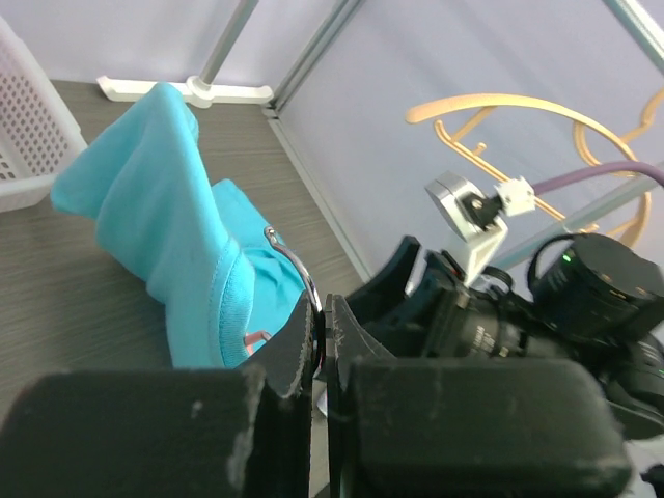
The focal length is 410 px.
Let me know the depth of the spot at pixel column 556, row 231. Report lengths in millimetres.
485 mm

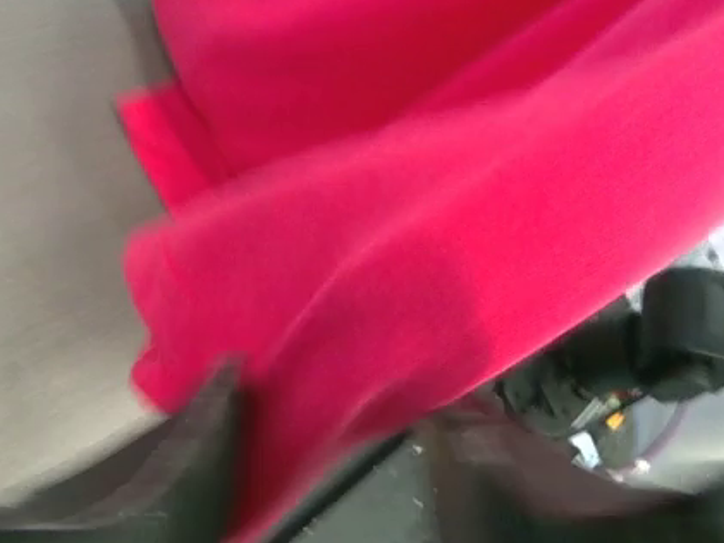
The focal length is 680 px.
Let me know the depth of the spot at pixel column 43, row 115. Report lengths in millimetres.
359 mm

